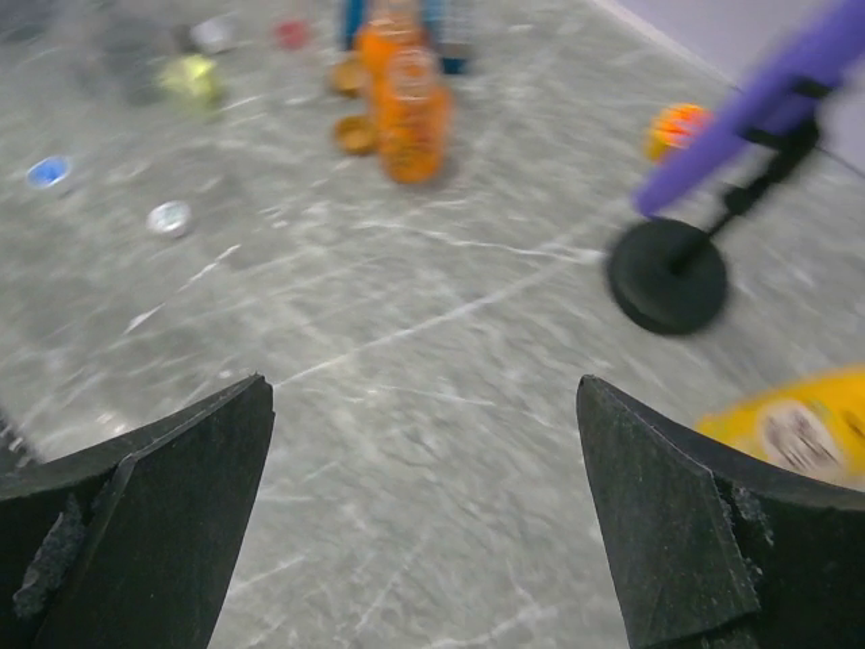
Input: In the real world, how wide is the juice bottle at (412, 118)?
Output: roughly 6.1 centimetres
Input: Tell me the distance from the viewpoint to the juice bottle at (412, 118).
Output: Around 42.6 centimetres.
Input: Next: overall length of the juice bottle at (412, 118).
Output: Roughly 11.3 centimetres at its longest.
